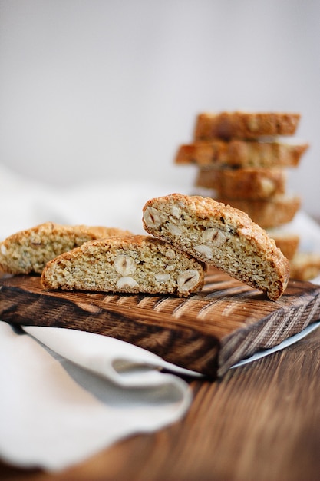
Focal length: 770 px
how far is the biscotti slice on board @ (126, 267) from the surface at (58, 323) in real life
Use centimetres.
4.5
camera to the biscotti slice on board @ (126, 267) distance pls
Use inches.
15.8
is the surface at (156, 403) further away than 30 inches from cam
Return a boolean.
false
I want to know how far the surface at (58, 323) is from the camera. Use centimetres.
39.9
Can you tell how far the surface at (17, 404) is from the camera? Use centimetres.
33.2
